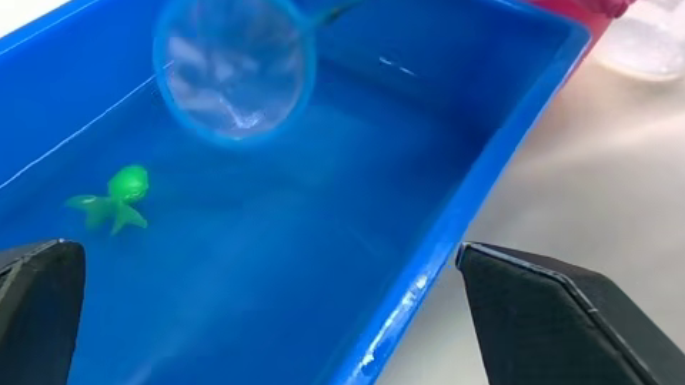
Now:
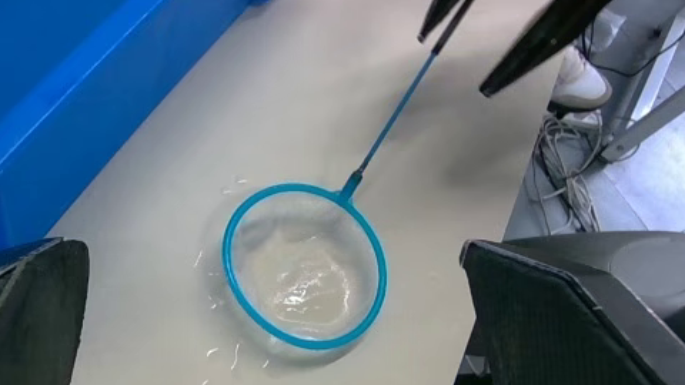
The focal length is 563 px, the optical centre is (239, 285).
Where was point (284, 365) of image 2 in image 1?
out of view
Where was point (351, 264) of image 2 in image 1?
out of view
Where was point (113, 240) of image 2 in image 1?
out of view
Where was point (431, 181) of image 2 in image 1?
hidden
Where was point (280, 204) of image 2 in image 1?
out of view
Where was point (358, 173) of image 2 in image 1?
hidden
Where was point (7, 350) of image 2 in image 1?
on the gripper
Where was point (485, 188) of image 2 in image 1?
out of view
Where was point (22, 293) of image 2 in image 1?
on the gripper
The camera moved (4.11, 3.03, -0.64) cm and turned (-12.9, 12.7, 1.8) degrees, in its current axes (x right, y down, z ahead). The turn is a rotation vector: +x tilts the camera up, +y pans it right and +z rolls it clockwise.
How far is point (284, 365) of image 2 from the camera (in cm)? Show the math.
Same point in image 1: out of view, so can't triangulate
Depth ≈ 25.2 cm
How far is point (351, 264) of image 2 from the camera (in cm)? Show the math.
Same point in image 1: out of view, so can't triangulate
Depth ≈ 28.2 cm
